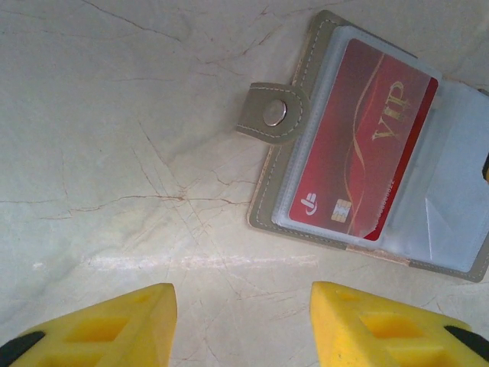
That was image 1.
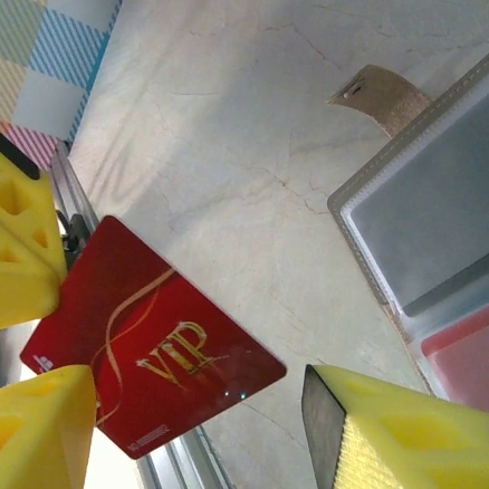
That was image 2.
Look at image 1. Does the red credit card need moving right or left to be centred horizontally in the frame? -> Left.
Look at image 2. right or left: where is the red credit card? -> Left.
